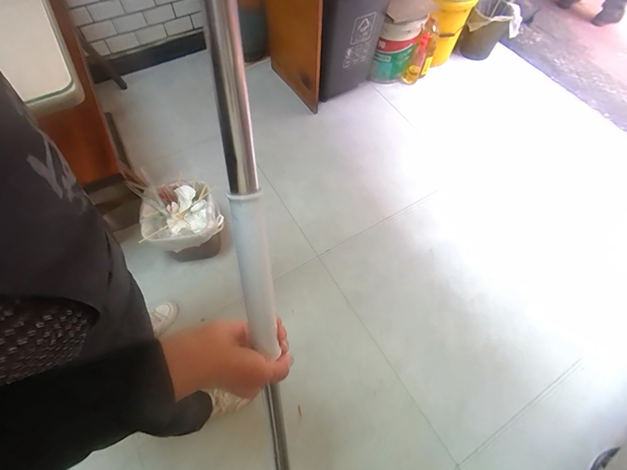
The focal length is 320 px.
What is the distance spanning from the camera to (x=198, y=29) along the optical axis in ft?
5.599

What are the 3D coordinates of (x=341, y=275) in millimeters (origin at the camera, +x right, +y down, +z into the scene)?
(109, 156, 1234)

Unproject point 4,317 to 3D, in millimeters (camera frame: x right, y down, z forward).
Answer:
(-170, 45, 173)

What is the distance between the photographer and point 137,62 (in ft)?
5.520

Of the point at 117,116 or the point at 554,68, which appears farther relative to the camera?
the point at 554,68

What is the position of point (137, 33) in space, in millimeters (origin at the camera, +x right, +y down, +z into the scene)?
(-904, -1031, 1619)

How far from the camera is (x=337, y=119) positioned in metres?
1.630

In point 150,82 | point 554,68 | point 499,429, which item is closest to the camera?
point 499,429

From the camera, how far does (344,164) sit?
1.534 meters

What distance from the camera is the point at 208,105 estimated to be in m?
1.783

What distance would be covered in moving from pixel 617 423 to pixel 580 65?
194.2 centimetres

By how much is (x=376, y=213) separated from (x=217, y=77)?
48.37 inches

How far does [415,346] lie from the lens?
1110mm

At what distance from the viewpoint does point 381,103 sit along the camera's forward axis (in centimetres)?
171.0

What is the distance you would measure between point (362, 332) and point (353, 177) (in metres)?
0.721

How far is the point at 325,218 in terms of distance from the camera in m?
1.368

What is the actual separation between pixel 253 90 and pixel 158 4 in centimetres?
61.6

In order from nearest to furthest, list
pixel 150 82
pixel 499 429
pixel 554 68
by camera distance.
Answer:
pixel 499 429 < pixel 150 82 < pixel 554 68

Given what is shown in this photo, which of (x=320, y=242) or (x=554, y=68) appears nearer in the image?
(x=320, y=242)

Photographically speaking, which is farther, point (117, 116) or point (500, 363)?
point (117, 116)

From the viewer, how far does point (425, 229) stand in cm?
136.0

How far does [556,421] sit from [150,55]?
239.2 cm

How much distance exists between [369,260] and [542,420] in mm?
765
